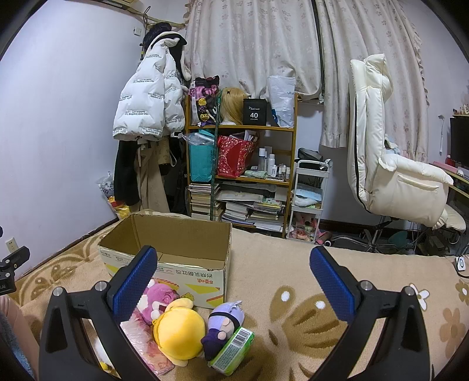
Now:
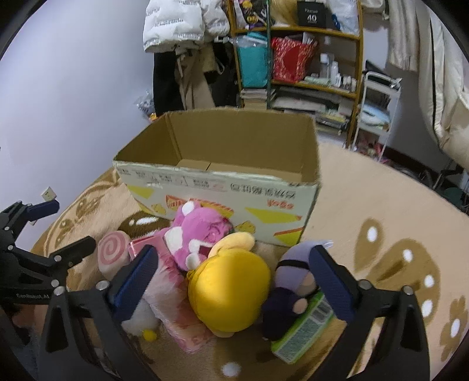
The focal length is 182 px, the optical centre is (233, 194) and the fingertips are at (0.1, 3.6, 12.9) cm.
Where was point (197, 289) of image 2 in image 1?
[159, 329]
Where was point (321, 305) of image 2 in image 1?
[238, 336]
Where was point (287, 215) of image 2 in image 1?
[210, 288]
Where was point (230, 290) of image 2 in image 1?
[179, 329]
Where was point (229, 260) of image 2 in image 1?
[177, 312]
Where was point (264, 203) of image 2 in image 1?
[195, 281]
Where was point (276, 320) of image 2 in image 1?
[210, 346]
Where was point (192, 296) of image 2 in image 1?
[156, 334]
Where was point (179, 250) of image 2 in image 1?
[145, 308]
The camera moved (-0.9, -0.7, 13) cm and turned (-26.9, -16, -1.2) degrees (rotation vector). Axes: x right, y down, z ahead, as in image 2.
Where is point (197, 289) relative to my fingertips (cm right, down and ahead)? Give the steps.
In image 1: (159, 329)
Lens distortion: too large to triangulate
Depth by eye ~ 14.6 cm
Right of the camera ~ -3.3 cm
Down from the camera ~ 8.5 cm
Offset = (right, down, depth) - fingertips = (-3.3, 8.5, 14.6) - (0.1, 3.6, 12.9) = (-3.4, 4.9, 1.7) cm
Between the fingers? no
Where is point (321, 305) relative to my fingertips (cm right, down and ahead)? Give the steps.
In image 1: (238, 336)
Lens distortion: too large to triangulate
Depth by eye ~ 12.2 cm
Right of the camera ~ 7.6 cm
Down from the camera ~ 9.6 cm
Offset = (right, down, depth) - fingertips = (7.6, 9.6, 12.2) - (0.1, 3.6, 12.9) = (7.5, 6.0, -0.7) cm
Between the fingers? no
